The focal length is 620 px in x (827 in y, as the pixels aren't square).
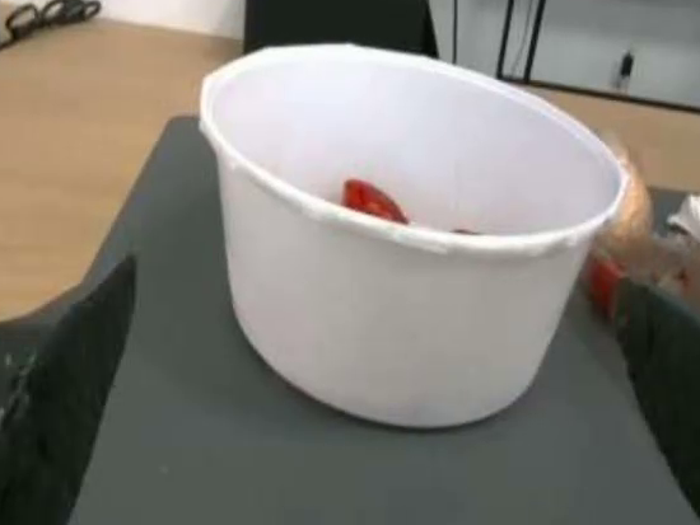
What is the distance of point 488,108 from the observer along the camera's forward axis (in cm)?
42.4

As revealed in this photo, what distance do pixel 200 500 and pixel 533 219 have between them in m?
0.242

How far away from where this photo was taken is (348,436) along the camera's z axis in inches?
11.83

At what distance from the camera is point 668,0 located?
309.2 centimetres

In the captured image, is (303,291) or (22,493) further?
(303,291)

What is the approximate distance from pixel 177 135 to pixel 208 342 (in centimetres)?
24.8

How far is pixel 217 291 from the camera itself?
1.223ft

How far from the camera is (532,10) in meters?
3.006

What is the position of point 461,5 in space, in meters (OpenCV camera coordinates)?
(0.538, -0.937, 3.072)

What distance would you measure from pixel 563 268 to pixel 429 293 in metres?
0.065

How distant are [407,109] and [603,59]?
3.087 m

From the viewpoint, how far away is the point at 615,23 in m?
3.124

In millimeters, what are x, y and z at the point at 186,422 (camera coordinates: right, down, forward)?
(-78, 57, 290)

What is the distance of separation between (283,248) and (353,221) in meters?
0.043

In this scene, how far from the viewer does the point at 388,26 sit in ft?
2.300

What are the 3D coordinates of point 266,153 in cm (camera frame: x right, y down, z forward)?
(-5.2, -5.2, 38.9)

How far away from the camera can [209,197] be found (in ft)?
1.518

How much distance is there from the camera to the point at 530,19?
3.024m

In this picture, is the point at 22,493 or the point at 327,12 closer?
the point at 22,493

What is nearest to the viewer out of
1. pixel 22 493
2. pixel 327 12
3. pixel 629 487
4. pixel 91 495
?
pixel 22 493

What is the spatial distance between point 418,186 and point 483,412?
0.162 meters

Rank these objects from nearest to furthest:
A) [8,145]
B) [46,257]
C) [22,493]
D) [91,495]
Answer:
[22,493], [91,495], [46,257], [8,145]

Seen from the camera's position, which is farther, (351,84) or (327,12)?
(327,12)
